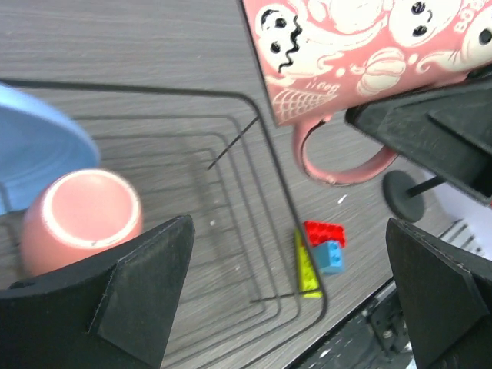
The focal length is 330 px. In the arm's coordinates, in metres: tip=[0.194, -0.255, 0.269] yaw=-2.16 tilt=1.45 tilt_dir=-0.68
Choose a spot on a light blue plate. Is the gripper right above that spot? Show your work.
Light blue plate: at (30, 145)
Where the gripper would land: (142, 315)
Offset right in the image ≈ -0.124 m
Offset up in the image ≈ 0.089 m
Image right, in the arm's axes = (cos(yaw), sin(yaw)) = (cos(-2.16), sin(-2.16)) = (-0.556, -0.831)
Image up, in the arm's axes = (-sin(yaw), cos(yaw)) = (0.831, -0.556)
Move = offset right · image right + offset up · image up = -0.124 · (-0.556, -0.831) + 0.089 · (0.831, -0.556) = (0.143, 0.054) m
Target = tip + move = (0.194, -0.255) + (0.143, 0.054) = (0.337, -0.201) m
Distance to move = √(0.143² + 0.054²) = 0.153 m
Lined up (within 0.02 m)? 0.153 ≥ 0.02, so no
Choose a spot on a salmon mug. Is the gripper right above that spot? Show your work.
Salmon mug: at (350, 51)
Where the gripper would land: (142, 315)
Offset right in the image ≈ -0.011 m, ignoring height (the point only appears right of the landing spot because of the viewpoint)
Offset up in the image ≈ 0.049 m
Image right, in the arm's axes = (cos(yaw), sin(yaw)) = (cos(-2.16), sin(-2.16)) = (-0.556, -0.831)
Image up, in the arm's axes = (-sin(yaw), cos(yaw)) = (0.831, -0.556)
Move = offset right · image right + offset up · image up = -0.011 · (-0.556, -0.831) + 0.049 · (0.831, -0.556) = (0.047, -0.018) m
Target = tip + move = (0.194, -0.255) + (0.047, -0.018) = (0.241, -0.273) m
Distance to move = √(0.047² + (-0.018)²) = 0.050 m
Lined up (within 0.02 m)? 0.050 ≥ 0.02, so no
